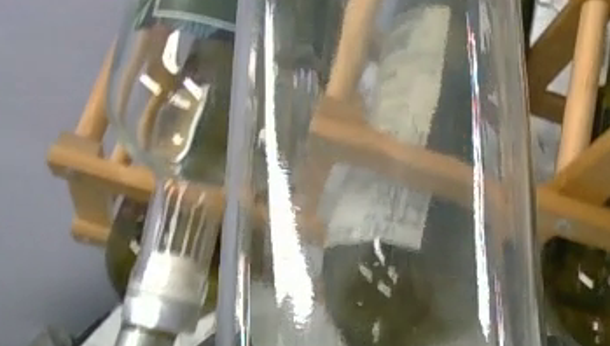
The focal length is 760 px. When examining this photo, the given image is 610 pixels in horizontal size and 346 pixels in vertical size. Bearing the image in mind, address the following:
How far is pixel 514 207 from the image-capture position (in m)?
0.133

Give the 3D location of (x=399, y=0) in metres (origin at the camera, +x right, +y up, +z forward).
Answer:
(0.018, 0.032, 0.143)

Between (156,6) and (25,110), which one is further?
(25,110)

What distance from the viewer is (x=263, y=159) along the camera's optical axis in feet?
0.450

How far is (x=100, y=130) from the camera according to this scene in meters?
0.401

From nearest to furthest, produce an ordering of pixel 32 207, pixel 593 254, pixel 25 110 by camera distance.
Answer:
1. pixel 593 254
2. pixel 25 110
3. pixel 32 207

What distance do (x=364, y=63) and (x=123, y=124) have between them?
0.238m

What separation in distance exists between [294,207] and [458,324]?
0.034 m

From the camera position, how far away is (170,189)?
1.176 feet

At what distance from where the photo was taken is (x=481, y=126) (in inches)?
5.35

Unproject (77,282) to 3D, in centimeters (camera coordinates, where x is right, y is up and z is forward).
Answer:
(-20.5, -10.2, 73.0)

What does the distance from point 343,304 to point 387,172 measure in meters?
0.024

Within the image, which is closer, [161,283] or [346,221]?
[346,221]

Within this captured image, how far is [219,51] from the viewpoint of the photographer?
1.102 feet

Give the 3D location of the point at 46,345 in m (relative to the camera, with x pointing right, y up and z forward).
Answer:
(-0.236, -0.161, 0.731)

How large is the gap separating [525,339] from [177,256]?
0.785ft

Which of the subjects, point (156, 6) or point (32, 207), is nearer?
point (156, 6)

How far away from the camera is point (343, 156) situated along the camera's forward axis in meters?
0.134

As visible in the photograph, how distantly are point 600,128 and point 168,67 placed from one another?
18.8 cm

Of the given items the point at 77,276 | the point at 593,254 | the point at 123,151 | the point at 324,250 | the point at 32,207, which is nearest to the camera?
the point at 324,250

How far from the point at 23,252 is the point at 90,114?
33.0 cm

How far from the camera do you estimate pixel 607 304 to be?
328mm

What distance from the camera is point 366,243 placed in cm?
12.8
